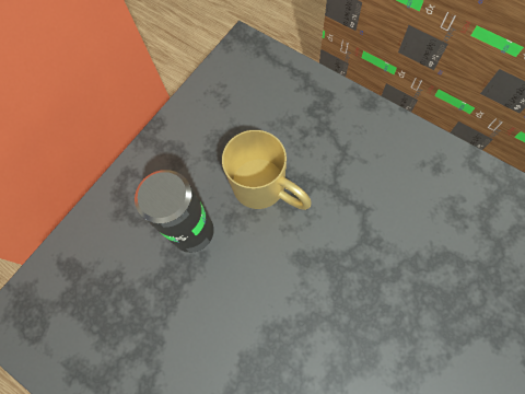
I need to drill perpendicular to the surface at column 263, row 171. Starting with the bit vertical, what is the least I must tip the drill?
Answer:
Around 0 deg.
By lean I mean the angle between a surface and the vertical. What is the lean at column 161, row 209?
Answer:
Around 90 deg.
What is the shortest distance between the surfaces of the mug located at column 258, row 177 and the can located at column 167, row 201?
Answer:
Around 4.0 centimeters.
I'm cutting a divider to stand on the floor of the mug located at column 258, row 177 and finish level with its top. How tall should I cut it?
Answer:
Around 7.0 centimeters.
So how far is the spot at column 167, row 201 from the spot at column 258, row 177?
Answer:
Around 16.6 centimeters.
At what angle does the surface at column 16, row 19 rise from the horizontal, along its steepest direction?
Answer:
Around 90 deg.
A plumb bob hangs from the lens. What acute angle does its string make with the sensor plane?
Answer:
Around 70 deg.
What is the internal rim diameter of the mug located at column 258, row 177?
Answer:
Around 6.8 centimeters.
